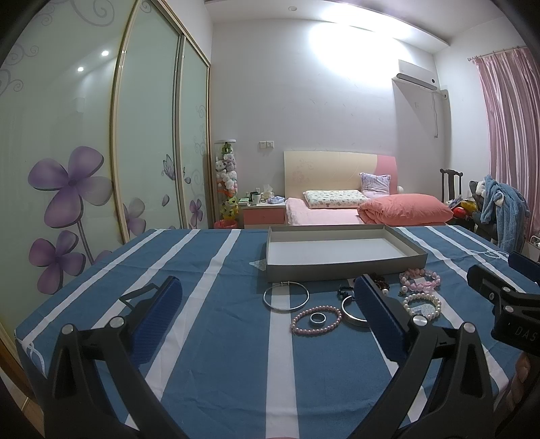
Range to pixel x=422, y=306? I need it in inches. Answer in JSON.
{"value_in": 9.3}
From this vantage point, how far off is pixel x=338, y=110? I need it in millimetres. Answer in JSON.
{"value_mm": 2221}
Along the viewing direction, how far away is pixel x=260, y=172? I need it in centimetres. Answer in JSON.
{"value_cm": 244.4}
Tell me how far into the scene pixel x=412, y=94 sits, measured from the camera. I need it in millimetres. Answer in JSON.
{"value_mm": 2066}
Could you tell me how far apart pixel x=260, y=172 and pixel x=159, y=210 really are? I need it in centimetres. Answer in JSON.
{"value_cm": 140.1}
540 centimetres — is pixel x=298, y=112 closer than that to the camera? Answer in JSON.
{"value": true}
